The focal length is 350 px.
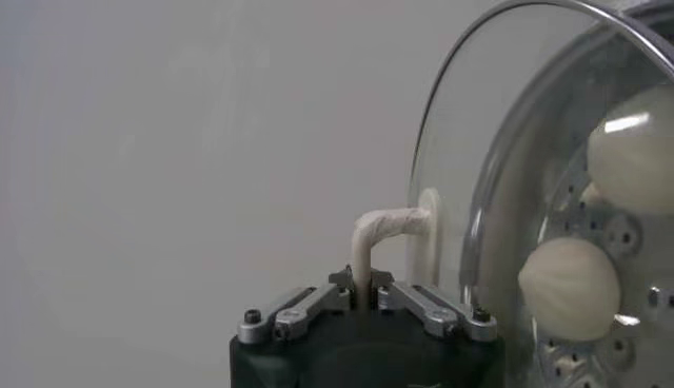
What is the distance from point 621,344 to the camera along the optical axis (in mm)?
226

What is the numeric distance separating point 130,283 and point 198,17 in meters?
0.368

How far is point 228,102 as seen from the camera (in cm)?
47.2

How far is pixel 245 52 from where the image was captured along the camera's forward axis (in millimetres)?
482

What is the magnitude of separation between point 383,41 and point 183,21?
0.282 m

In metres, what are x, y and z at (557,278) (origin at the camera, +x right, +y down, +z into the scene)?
(0.157, 0.060, 0.246)

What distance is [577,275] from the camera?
23.7 cm

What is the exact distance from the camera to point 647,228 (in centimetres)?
22.8

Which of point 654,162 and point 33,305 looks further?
point 33,305

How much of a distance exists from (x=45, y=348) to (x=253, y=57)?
461mm

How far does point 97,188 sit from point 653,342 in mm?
571

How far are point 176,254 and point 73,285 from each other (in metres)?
0.135

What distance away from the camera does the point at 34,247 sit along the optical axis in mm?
441

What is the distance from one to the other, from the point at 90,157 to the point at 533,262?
52.5 centimetres

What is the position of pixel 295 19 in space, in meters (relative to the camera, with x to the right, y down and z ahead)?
(-0.062, -0.253, 0.496)

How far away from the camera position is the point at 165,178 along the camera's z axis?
457 millimetres

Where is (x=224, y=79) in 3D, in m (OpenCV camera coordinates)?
(-0.156, -0.159, 0.475)

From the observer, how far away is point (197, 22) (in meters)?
0.476

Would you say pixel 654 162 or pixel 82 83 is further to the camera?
pixel 82 83

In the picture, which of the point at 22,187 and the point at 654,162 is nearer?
the point at 654,162

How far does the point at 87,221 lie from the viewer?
0.449 meters
